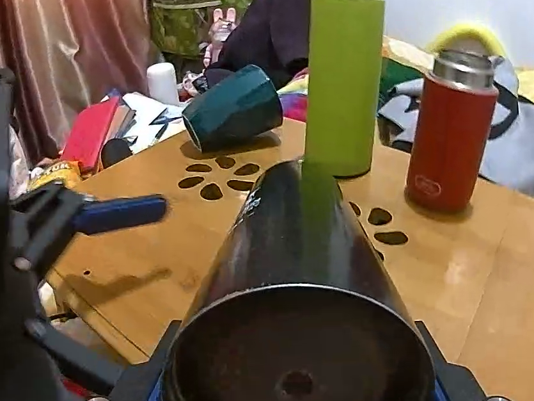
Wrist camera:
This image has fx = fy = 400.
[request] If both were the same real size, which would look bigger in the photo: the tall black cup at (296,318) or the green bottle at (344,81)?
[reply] The tall black cup.
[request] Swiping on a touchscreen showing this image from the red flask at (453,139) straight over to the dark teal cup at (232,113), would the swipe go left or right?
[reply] Left.
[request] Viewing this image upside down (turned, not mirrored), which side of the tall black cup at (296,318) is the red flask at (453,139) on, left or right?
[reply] Left.
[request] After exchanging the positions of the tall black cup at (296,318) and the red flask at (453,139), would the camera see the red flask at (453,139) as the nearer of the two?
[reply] Yes.
